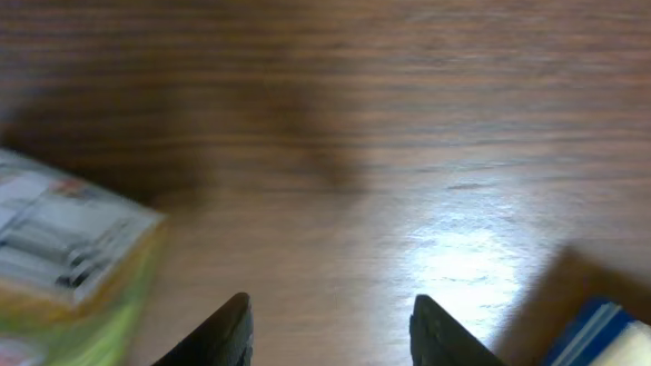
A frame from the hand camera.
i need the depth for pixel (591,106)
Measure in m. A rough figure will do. 0.11m
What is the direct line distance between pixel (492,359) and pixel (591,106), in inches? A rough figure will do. 3in
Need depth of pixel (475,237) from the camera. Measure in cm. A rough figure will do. 12cm
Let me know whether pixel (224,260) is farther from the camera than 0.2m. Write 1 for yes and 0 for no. 0
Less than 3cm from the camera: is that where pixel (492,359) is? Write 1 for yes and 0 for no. 0
